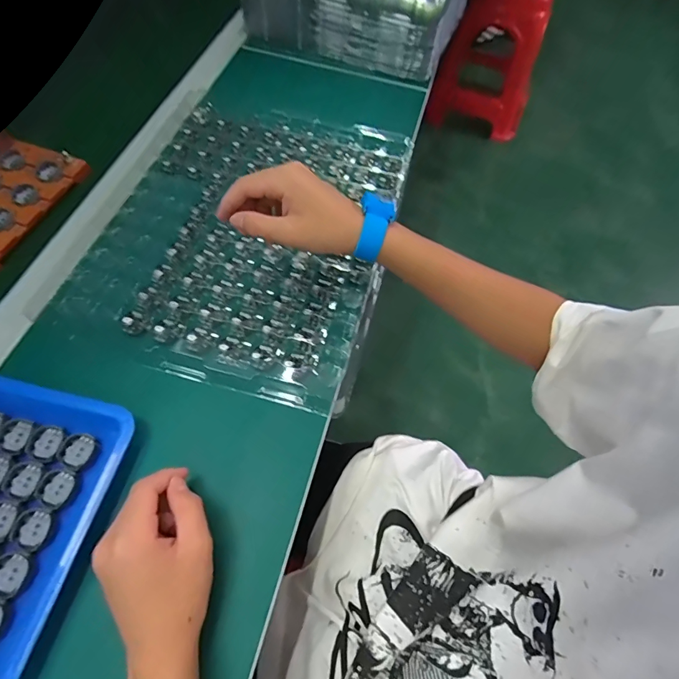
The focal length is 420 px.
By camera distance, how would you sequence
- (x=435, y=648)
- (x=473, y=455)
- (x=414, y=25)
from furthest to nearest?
1. (x=473, y=455)
2. (x=414, y=25)
3. (x=435, y=648)

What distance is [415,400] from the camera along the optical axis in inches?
45.03

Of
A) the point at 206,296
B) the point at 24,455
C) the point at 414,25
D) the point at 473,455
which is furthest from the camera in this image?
the point at 473,455

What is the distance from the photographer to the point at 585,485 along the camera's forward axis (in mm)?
298

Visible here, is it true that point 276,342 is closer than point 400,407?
Yes

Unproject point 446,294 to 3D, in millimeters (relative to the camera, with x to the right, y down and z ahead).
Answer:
(97, -40, 379)

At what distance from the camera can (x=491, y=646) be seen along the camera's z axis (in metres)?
0.264

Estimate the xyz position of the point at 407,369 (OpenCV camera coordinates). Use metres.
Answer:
(0.178, 0.080, 1.111)

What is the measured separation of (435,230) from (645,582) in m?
1.617

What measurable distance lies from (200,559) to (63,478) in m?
0.137

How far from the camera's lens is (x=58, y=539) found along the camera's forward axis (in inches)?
12.38

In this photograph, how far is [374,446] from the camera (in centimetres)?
47.7

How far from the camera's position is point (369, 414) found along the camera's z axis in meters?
1.081

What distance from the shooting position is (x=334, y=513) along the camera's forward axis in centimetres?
46.0

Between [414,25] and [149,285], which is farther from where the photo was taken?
[414,25]

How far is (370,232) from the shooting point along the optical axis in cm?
34.8

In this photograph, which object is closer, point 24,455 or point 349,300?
point 24,455

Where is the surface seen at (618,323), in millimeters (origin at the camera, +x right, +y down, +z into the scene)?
(201, -11, 302)

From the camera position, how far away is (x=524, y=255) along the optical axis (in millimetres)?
1651

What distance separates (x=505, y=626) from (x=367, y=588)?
0.167m

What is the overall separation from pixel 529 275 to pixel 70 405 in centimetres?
170.4

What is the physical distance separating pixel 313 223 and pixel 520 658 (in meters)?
0.317

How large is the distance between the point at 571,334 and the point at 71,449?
40.9cm
